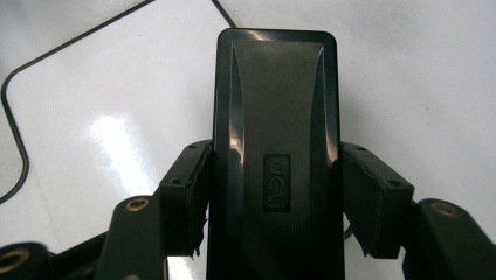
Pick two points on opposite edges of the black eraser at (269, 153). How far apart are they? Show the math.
Physical size ≈ 4.0 cm
Edges: (215, 153), (338, 153)
Apparent size = 338 - 215 = 123 px
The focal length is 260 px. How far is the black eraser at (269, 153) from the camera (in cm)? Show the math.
Distance = focal length × physical size / apparent size = 260 × 4.0 / 123 = 8.5 cm
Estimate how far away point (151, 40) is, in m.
0.181
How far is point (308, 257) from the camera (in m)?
0.076
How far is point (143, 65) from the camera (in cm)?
17.6
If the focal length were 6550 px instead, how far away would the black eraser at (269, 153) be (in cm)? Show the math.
Distance = focal length × physical size / apparent size = 6550 × 4.0 / 123 = 213.0 cm
